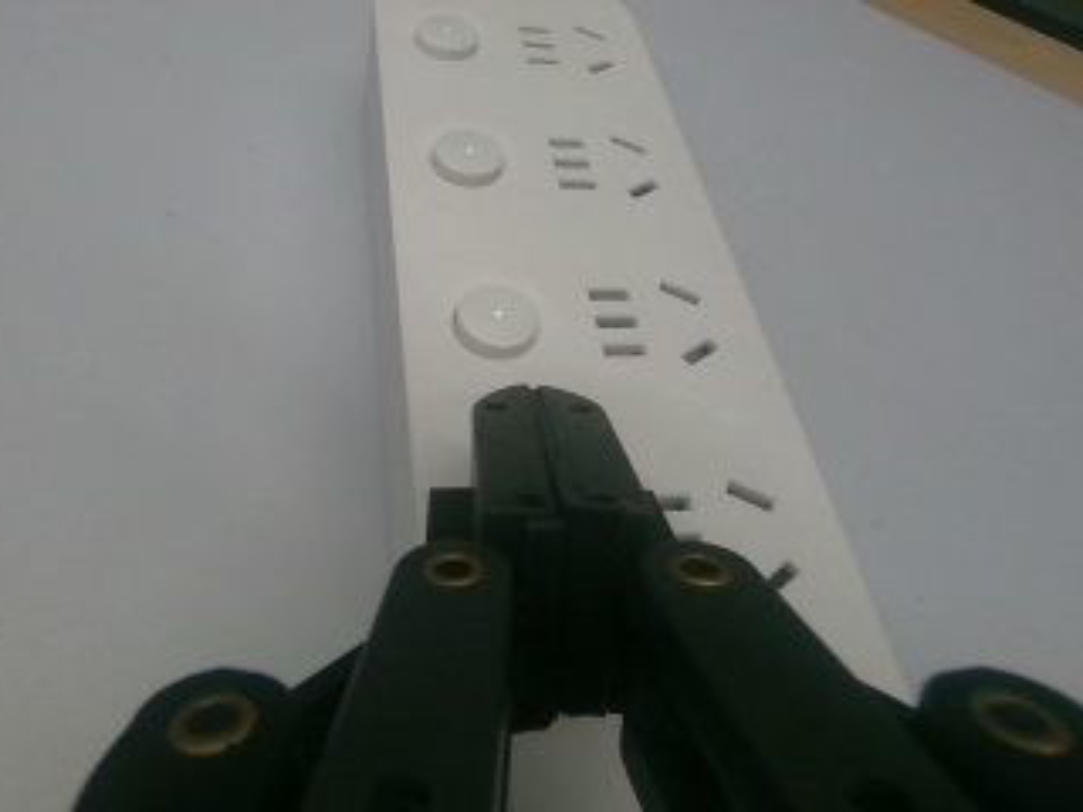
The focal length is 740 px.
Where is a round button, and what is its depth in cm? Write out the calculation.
Position in the image: (495, 319)
Edge pixels: (455, 321), (536, 321)
Span in the image = 536 − 455 = 81 px
Real span ≈ 1.3 cm
Depth = focal length × real span ÷ span in the image = 740 × 1.3 ÷ 81 = 11.9 cm
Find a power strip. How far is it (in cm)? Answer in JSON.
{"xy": [563, 282], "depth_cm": 14.1}
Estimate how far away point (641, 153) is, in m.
0.166
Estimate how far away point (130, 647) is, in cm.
12.5
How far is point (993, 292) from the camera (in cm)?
20.9
